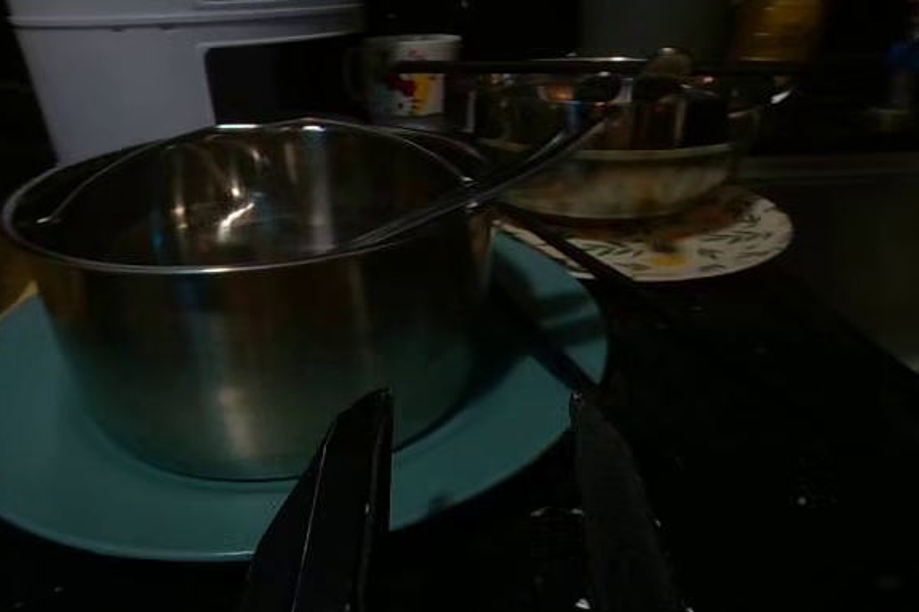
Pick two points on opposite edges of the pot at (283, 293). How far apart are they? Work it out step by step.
Actual span ≈ 12.1 cm
Endpoints: (64, 351), (489, 239)
Span in the image = √((489 - 64)² + (351 - 239)²) = 440 px
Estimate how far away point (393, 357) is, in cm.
17.5
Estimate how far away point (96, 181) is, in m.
0.220
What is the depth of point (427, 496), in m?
0.160
